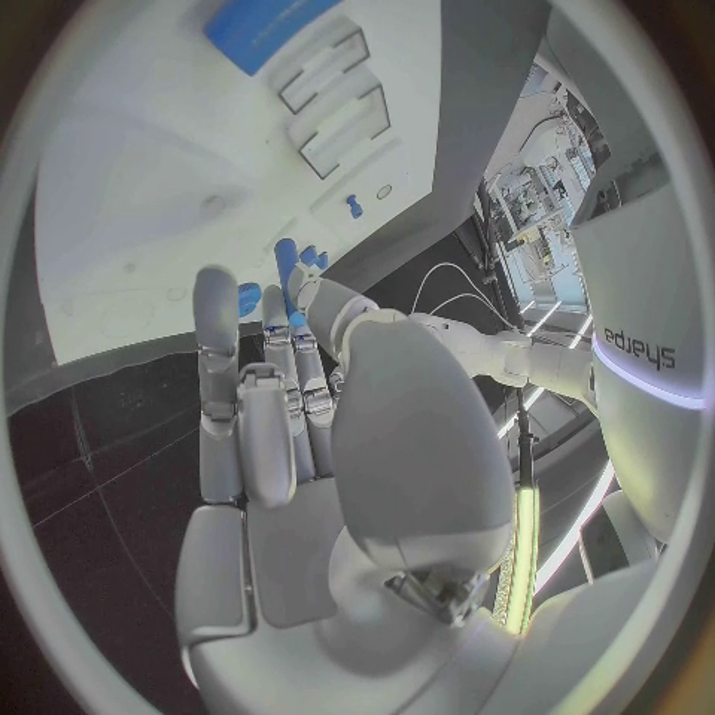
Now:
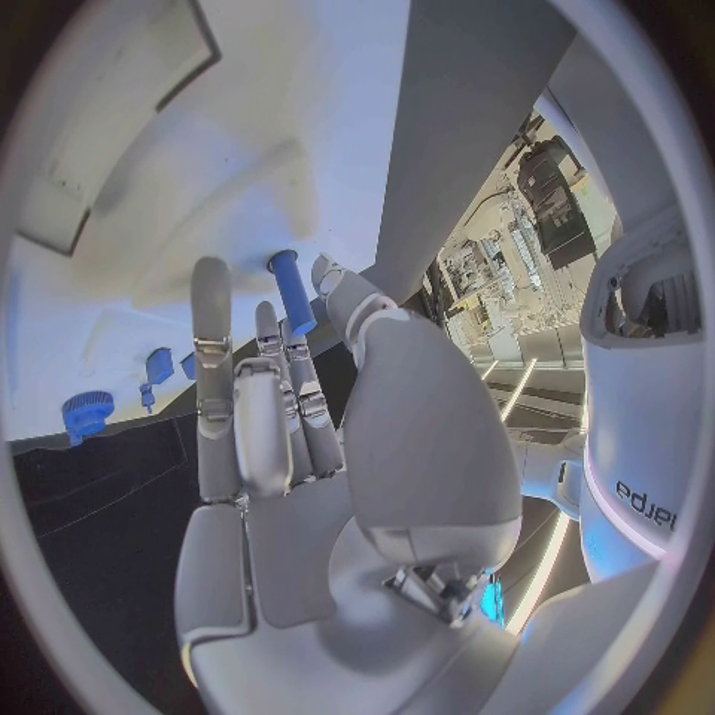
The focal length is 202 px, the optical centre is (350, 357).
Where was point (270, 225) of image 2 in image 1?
[380, 173]
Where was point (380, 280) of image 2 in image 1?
[436, 207]
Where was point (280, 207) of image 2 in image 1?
[385, 165]
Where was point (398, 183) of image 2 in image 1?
[441, 144]
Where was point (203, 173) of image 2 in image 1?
[362, 153]
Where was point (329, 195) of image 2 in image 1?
[406, 157]
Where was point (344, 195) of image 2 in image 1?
[413, 155]
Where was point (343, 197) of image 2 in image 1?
[413, 156]
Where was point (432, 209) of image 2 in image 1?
[466, 152]
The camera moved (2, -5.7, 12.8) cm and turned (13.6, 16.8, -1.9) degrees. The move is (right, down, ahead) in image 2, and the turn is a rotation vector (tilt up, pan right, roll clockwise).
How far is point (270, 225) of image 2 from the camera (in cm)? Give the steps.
In image 1: (380, 173)
Lens distortion: too large to triangulate
Estimated depth ≈ 9.6 cm
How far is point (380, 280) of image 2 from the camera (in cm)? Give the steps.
In image 1: (436, 207)
Lens distortion: too large to triangulate
Estimated depth ≈ 30.4 cm
